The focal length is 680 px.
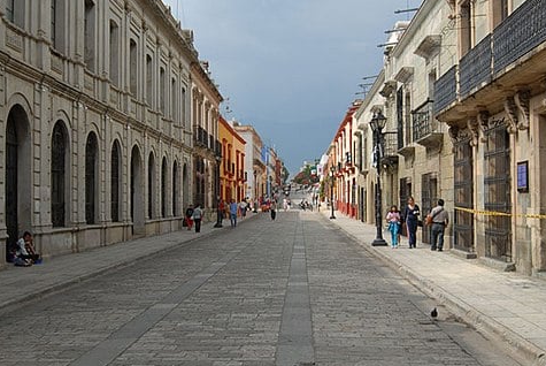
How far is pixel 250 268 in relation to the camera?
1644 centimetres

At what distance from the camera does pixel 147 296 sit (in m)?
11.8

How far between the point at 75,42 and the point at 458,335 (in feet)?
52.5

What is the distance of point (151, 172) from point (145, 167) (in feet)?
6.55

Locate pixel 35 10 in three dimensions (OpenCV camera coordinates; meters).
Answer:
(-6.04, -4.36, 17.53)

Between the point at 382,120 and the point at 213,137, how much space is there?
28775mm

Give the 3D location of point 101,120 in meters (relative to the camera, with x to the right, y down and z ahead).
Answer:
(-5.78, -2.11, 23.20)

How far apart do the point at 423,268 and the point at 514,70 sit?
5.12 metres

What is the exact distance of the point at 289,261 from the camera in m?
18.2

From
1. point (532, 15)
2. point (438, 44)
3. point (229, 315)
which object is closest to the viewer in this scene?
point (229, 315)

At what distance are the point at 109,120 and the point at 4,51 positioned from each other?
28.1 feet

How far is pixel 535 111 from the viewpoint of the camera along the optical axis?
12.7 metres

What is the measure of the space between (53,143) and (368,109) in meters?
28.0

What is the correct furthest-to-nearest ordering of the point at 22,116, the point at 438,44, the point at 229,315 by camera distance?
the point at 438,44 > the point at 22,116 > the point at 229,315

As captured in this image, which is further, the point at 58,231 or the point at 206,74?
the point at 206,74

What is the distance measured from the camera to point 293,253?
2103 cm

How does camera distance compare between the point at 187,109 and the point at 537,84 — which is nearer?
the point at 537,84

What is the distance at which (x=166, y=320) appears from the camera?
933 cm

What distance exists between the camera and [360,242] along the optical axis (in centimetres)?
2594

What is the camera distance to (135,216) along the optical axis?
1142 inches

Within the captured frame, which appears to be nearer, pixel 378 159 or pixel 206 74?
pixel 378 159

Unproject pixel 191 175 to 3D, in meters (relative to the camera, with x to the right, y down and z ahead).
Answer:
(-4.83, -0.44, 40.47)

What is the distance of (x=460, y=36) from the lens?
17.6 meters
